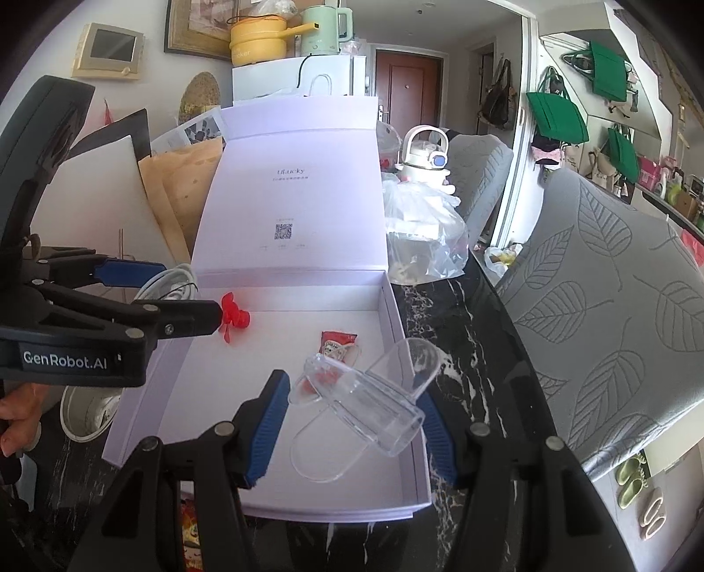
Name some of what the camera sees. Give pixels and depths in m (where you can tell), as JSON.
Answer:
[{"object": "ketchup sachet", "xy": [337, 343], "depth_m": 0.261}, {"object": "clear stand", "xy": [352, 396]}, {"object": "box", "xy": [391, 309], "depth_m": 0.245}]

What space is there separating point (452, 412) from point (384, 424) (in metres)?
0.026

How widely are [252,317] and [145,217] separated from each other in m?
0.210

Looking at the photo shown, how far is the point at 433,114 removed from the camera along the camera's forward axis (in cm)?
301.7

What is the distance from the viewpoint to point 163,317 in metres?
0.095

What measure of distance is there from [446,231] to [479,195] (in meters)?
0.277

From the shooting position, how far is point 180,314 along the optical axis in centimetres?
10.6

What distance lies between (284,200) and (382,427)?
10.80 inches

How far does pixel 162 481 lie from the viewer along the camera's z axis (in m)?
0.048

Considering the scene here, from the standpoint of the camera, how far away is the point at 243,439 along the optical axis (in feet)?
0.231

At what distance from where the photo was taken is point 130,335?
64 millimetres

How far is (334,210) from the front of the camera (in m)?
0.289

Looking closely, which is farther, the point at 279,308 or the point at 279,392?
the point at 279,308

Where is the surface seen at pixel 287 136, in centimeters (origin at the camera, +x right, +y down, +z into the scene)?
(-8.8, -23.7, 32.2)

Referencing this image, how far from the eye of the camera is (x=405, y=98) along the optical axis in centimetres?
289.9

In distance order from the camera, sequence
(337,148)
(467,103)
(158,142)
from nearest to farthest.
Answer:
(337,148), (158,142), (467,103)

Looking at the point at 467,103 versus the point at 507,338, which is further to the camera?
the point at 467,103

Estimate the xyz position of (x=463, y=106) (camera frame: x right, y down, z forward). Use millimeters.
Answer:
(1350, -2373, 2389)
